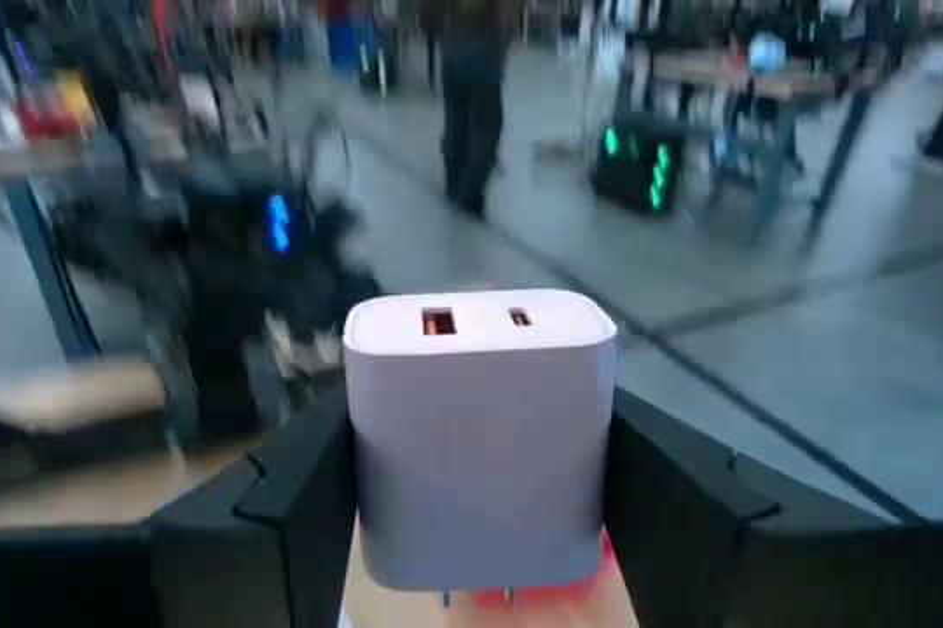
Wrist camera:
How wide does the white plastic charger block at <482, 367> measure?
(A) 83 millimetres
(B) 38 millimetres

(B)

